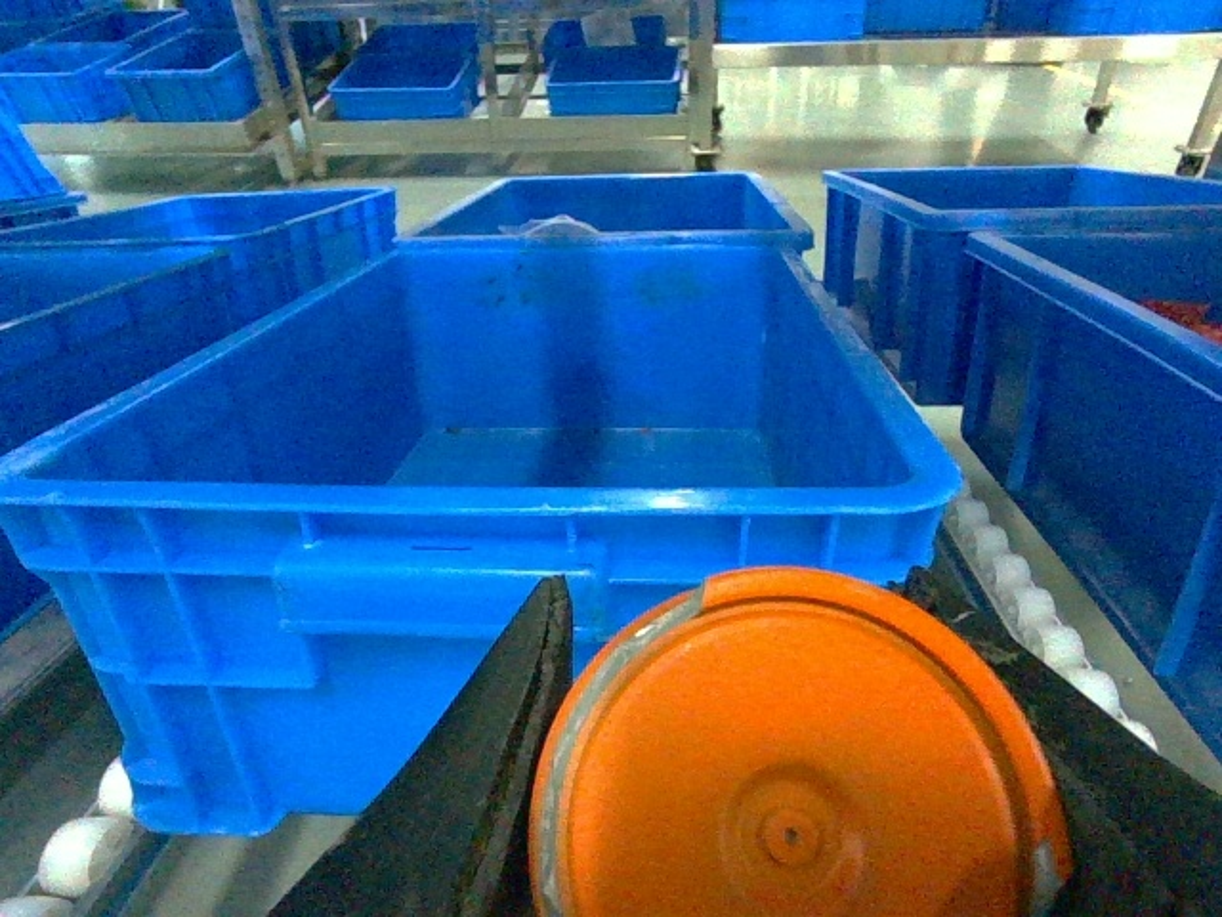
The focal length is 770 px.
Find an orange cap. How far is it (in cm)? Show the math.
Pixel: (797, 753)
Opposite edges: (547, 742), (1039, 742)
Size in the image = 1039 - 547 = 492 px
Actual size: about 4.2 cm
Distance = focal length * actual size / size in the image = 770 * 4.2 / 492 = 6.6 cm
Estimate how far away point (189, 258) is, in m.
0.663
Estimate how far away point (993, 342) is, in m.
0.582
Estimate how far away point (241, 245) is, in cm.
68.1
